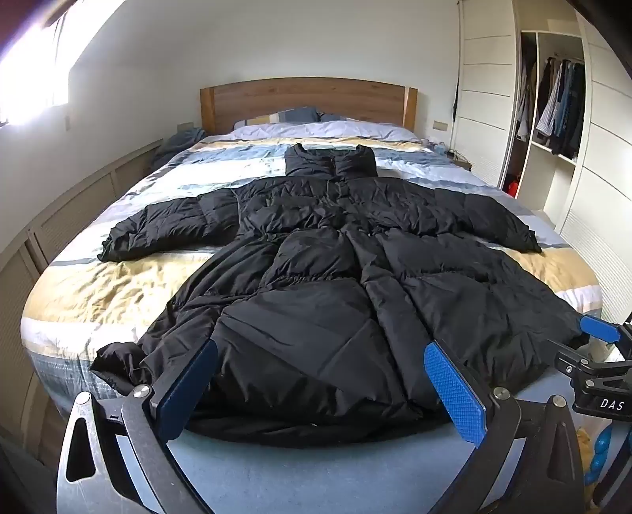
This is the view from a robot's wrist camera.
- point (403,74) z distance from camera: 153.4 centimeters
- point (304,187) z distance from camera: 58.0 centimeters
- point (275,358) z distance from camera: 17.5 centimeters
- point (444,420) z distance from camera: 18.4 centimeters
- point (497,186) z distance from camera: 148.3 centimeters
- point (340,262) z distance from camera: 30.4 centimeters
